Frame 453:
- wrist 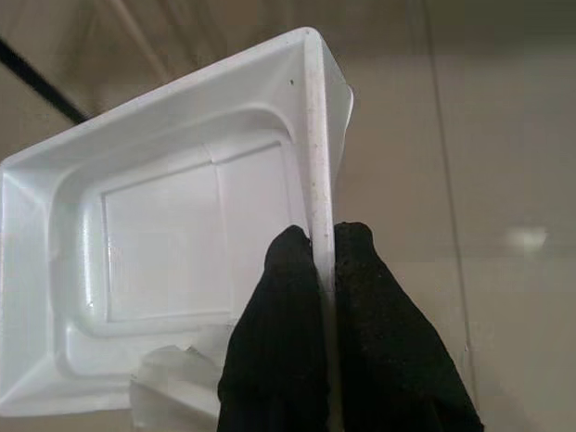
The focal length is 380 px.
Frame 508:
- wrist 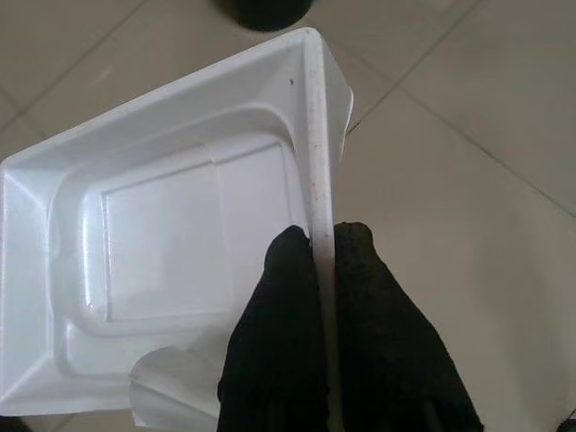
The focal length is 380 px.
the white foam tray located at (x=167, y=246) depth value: 17.4 centimetres
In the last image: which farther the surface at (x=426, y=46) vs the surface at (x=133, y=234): The surface at (x=426, y=46)
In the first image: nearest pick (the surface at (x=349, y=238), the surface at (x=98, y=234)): The surface at (x=349, y=238)
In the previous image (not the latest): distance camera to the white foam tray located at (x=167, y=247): 17.0 centimetres
